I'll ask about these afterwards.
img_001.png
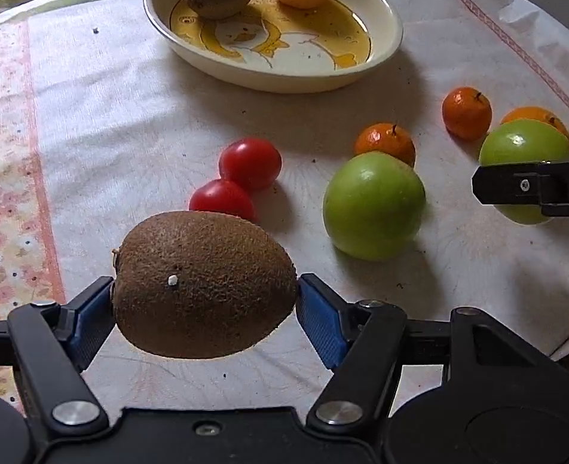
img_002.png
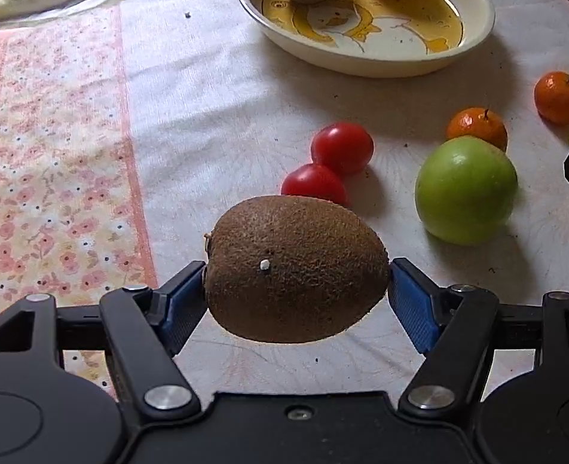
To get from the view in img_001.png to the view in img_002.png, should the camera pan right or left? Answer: left
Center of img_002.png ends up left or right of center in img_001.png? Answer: left
